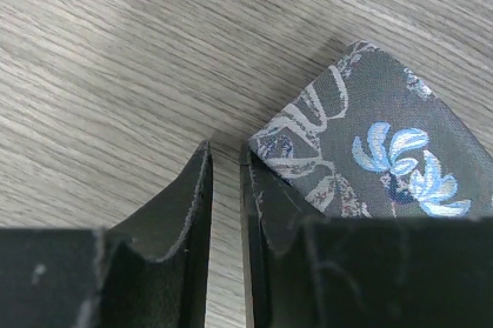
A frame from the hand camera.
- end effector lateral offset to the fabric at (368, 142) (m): right 0.039
